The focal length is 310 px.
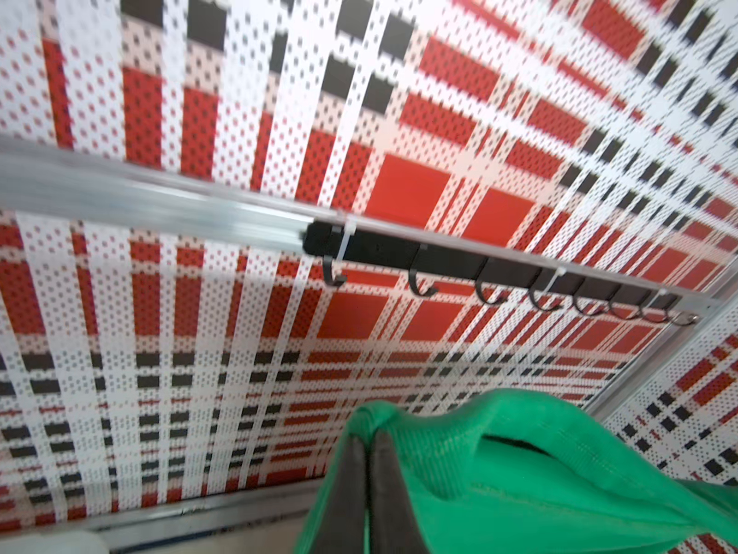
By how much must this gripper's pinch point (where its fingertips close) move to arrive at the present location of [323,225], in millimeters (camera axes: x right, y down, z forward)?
(-32, -87, 141)

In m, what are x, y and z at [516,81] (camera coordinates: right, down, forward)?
(0.117, -0.145, 0.247)

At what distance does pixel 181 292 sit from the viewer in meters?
0.273

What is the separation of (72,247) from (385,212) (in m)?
0.241

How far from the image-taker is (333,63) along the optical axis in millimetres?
201

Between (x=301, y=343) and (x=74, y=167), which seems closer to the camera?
(x=74, y=167)

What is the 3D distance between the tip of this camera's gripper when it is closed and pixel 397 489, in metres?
0.026

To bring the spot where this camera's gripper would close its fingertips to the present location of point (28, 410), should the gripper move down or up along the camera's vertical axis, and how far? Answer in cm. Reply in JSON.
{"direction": "down", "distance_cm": 6.9}

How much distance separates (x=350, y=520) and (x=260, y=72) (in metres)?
0.219

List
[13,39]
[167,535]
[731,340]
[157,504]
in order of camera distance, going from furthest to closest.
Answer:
[731,340] → [157,504] → [167,535] → [13,39]

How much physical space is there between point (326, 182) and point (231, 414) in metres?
0.317

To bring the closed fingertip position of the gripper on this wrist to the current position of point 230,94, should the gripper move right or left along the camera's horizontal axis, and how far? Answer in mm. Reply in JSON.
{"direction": "left", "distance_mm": 85}

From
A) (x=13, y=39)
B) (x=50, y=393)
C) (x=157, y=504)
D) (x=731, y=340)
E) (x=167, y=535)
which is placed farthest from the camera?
(x=731, y=340)

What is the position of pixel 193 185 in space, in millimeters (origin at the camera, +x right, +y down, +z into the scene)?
(-119, -58, 207)

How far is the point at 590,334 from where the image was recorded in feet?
1.854

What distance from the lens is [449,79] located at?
22.9 centimetres

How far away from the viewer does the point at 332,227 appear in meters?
0.238

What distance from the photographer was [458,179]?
284 mm

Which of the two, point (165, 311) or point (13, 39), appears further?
point (165, 311)

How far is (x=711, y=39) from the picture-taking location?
277mm

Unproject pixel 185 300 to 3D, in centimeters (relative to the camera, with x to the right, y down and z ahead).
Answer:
(-16.6, 2.0, 27.9)

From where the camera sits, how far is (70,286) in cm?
23.9

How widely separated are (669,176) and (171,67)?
0.507 metres

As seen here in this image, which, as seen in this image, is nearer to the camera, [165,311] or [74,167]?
[74,167]

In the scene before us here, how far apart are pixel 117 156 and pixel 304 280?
16.6cm

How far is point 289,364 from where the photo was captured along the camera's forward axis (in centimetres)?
38.0
